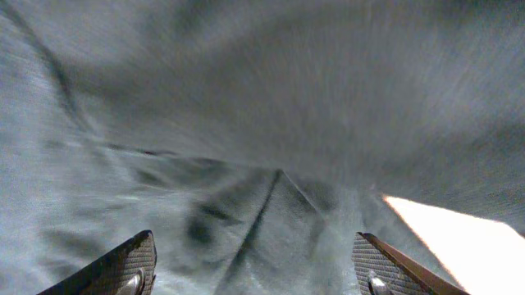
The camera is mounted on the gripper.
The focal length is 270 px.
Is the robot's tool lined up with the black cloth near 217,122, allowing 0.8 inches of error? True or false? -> false
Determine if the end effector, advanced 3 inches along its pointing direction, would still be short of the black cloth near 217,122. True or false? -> false
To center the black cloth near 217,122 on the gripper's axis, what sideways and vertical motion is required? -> left 0.7 inches, up 1.4 inches
